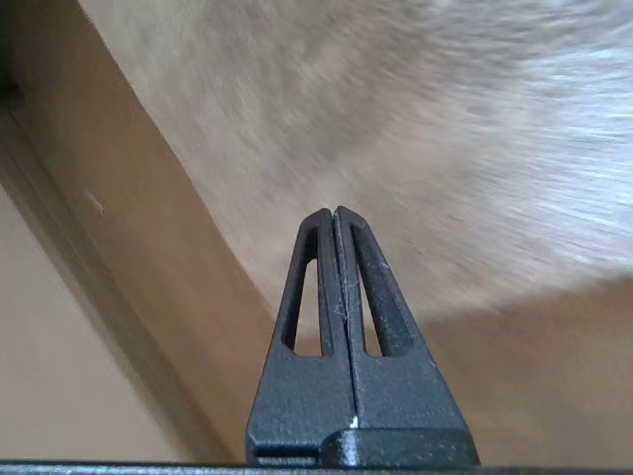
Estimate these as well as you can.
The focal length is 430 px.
From this vantage point, how far off is the rug near (436, 131)? Answer in a sentence. The camera is separated from the rug near (436, 131) by 24.8cm.
From this vantage point, how far off is pixel (421, 111)? Answer in a sentence. The camera is separated from pixel (421, 111) by 24.8cm.
From this vantage point, how far off is pixel (564, 226)? Answer in a sentence. The camera is separated from pixel (564, 226) by 22.8cm.
From this vantage point, how far off is pixel (124, 380)? Answer in a sentence. The camera is separated from pixel (124, 380) by 72.3cm.
